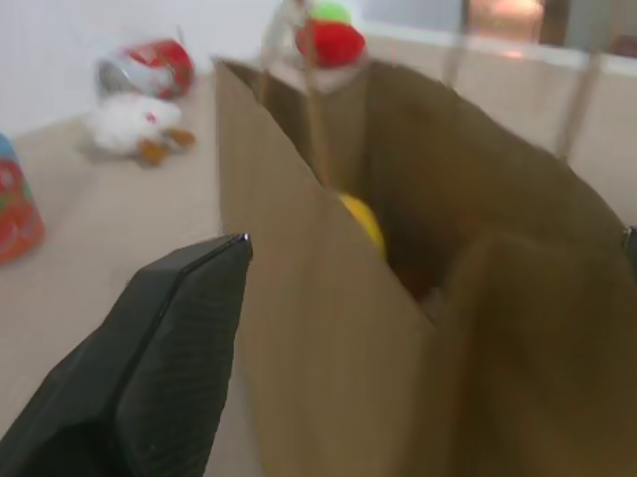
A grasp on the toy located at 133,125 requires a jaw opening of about 5.8 centimetres.
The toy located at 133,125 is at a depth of 47.9 centimetres.
